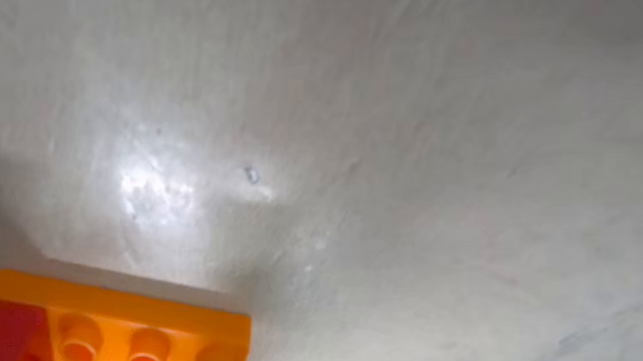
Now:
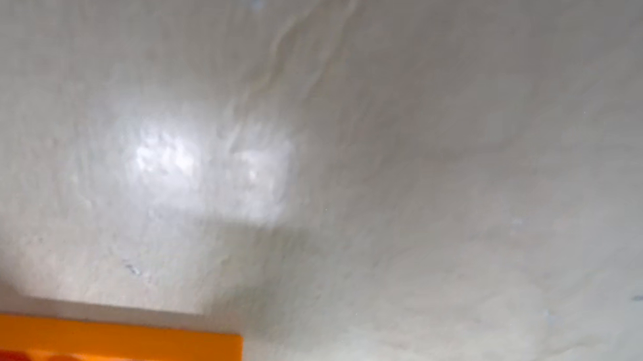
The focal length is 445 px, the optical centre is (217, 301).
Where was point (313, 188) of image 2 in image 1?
[473, 70]
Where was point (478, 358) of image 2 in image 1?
[587, 299]
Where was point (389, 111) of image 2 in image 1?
out of view
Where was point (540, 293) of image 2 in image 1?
out of view
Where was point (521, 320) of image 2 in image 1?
out of view
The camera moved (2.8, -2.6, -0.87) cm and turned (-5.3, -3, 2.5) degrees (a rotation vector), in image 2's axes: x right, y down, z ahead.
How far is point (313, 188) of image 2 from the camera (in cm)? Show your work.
In image 1: (473, 70)
Lens distortion: small, but non-square pixels can throw off triangulation
Depth by eye ≈ 7.7 cm
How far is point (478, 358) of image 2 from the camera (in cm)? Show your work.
In image 1: (587, 299)
Lens distortion: small
Corrected for the turn = (587, 299) rotated by (5.3, 3, -2.5) degrees = (630, 239)
Shift in x = 630 - 478 = 152 px
Pixels from centre = 630 - 217 = 413 px
Depth = (focal length · move right - pixels from centre · move ahead) / shift = (445 · 2.8 - 413 · (-0.87)) / 152 = (1246 - (-359.31)) / 152 = 1605.31 / 152 = 10.6 cm
